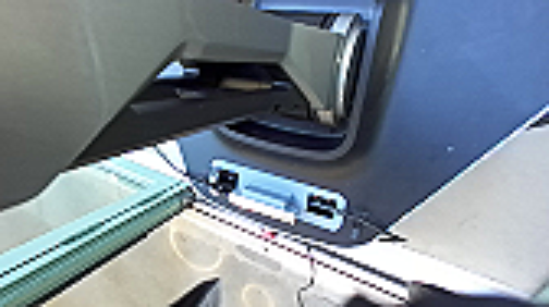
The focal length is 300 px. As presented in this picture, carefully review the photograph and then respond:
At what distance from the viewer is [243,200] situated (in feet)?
1.728

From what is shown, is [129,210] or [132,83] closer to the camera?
[132,83]

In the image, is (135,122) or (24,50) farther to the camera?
(135,122)

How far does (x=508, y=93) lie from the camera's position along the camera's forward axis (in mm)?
338

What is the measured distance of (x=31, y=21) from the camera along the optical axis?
0.303ft

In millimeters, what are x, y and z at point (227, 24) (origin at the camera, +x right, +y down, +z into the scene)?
(-27, -76, 172)

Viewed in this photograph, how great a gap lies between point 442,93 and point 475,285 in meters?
0.536

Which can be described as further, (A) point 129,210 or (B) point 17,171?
(A) point 129,210

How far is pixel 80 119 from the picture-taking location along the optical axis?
0.373 ft

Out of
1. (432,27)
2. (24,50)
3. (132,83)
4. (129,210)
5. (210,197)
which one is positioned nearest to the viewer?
(24,50)

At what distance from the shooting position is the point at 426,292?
8.9 centimetres

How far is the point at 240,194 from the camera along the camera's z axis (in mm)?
533

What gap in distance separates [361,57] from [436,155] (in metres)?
0.160

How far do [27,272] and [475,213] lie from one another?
1060 millimetres

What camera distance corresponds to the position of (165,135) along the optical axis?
0.170 meters

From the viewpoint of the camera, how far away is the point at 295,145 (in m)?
0.458

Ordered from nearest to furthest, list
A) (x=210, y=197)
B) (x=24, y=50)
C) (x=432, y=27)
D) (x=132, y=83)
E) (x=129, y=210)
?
(x=24, y=50), (x=132, y=83), (x=432, y=27), (x=210, y=197), (x=129, y=210)

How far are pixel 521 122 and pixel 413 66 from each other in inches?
5.36

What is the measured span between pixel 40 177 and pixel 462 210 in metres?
0.725

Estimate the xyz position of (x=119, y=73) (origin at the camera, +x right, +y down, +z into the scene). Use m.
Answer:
(-0.064, -0.033, 0.121)

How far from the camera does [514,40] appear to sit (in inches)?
12.79

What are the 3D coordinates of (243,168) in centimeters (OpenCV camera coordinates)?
(-5.4, 2.7, 52.7)

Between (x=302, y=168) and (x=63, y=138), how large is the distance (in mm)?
383
